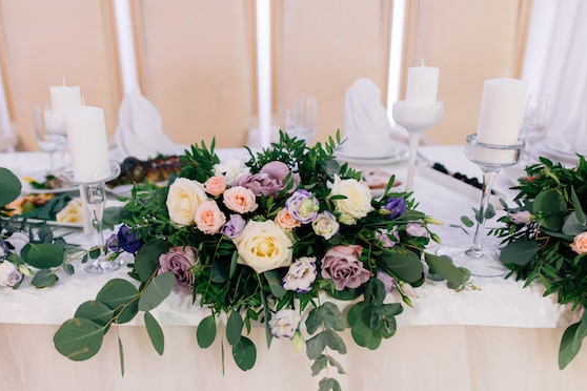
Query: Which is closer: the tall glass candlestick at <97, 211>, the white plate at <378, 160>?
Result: tall glass candlestick
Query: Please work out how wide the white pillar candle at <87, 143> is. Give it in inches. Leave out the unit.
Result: 2.3
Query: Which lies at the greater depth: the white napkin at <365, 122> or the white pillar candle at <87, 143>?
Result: white napkin
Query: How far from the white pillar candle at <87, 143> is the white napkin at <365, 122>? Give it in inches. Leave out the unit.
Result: 35.6
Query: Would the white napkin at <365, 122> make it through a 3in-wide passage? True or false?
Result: False
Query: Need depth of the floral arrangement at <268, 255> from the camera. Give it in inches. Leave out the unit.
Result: 36.0
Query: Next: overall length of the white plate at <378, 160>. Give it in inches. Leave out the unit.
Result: 7.4
